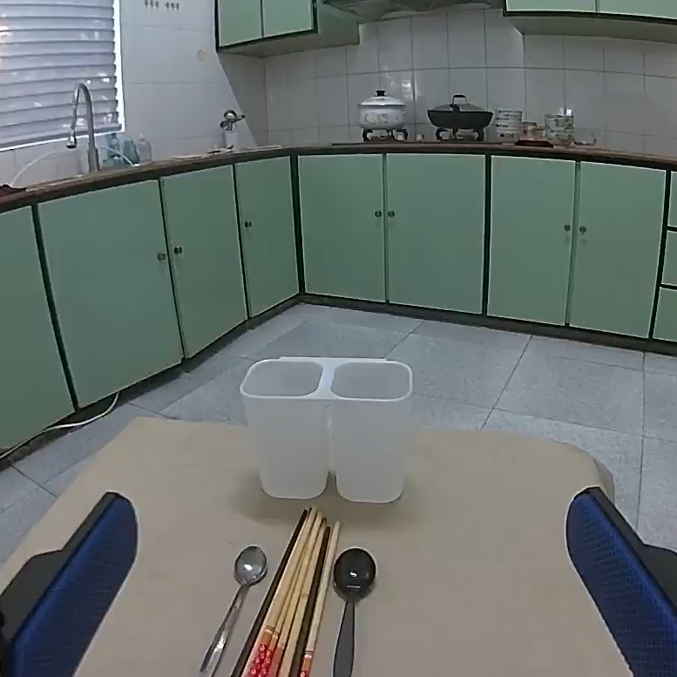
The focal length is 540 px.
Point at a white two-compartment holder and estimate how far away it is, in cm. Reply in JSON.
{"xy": [314, 414], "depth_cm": 46.1}
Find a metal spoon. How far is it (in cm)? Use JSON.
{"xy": [252, 563], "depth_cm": 42.3}
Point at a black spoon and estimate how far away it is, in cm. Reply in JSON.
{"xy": [353, 575], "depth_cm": 39.8}
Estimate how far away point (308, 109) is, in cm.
290.6
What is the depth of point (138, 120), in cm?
221.1
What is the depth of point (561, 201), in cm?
194.7
